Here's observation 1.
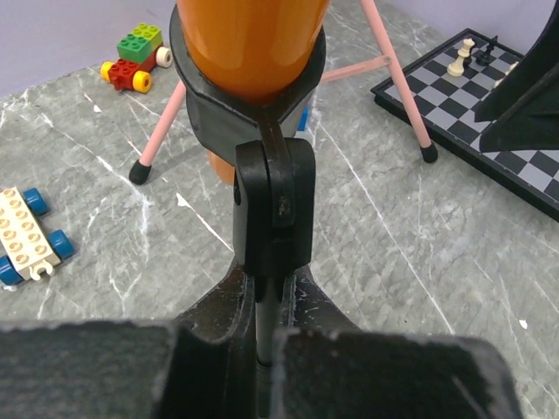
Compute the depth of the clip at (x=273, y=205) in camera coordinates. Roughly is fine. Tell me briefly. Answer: About 10cm.
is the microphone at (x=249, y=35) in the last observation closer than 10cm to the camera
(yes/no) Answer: Yes
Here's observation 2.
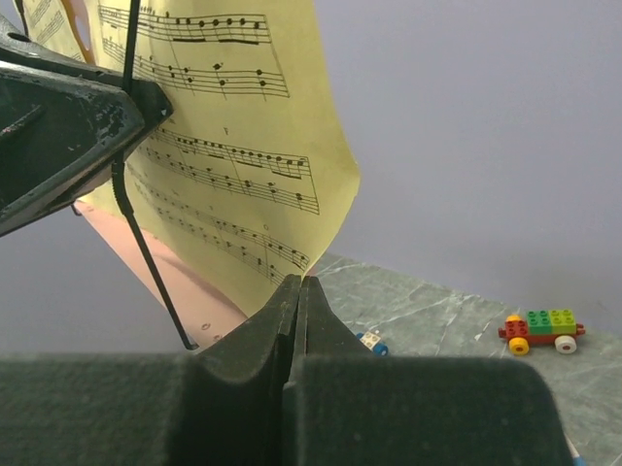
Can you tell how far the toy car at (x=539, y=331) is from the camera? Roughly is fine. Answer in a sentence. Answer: It's 63cm away.
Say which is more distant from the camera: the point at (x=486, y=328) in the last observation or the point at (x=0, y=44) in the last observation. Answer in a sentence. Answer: The point at (x=486, y=328) in the last observation, it's more distant.
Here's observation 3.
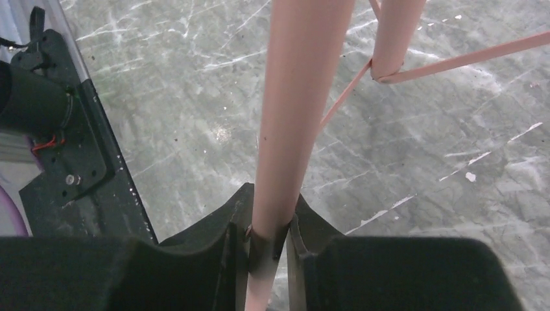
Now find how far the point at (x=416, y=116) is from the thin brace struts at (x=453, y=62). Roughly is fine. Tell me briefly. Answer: About 5cm.
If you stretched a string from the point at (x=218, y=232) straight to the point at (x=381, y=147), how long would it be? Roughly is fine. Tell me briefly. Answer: Roughly 18cm.
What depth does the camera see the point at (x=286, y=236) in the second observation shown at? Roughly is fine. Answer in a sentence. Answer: It's 16cm away.
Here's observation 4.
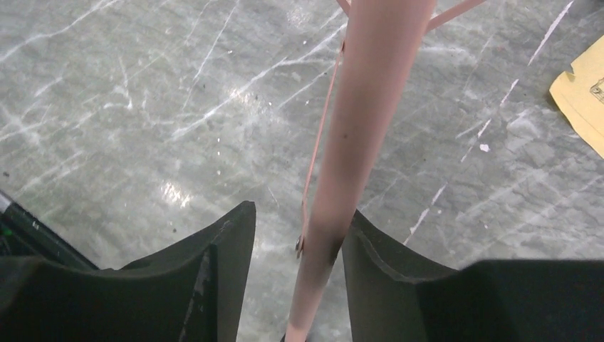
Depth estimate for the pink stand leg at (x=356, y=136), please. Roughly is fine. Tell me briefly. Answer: Close to 8cm.
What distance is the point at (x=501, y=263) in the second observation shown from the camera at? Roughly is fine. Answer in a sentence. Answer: The point at (x=501, y=263) in the second observation shown sits about 71cm away.
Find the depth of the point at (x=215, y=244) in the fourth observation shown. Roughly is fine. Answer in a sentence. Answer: The depth is 9cm.
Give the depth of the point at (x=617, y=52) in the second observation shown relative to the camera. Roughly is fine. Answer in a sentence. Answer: The point at (x=617, y=52) in the second observation shown sits about 45cm away.
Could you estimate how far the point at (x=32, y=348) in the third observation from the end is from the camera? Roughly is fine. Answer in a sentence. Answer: It's 74cm away.
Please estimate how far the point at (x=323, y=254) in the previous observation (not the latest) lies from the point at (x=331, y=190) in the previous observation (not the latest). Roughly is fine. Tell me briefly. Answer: Approximately 20cm.
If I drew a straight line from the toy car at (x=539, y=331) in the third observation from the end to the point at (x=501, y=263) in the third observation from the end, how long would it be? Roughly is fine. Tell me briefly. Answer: Just about 13cm.
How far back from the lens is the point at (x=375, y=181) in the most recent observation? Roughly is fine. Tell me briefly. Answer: Somewhere near 24cm.
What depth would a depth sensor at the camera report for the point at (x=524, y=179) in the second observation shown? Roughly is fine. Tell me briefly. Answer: Close to 60cm.
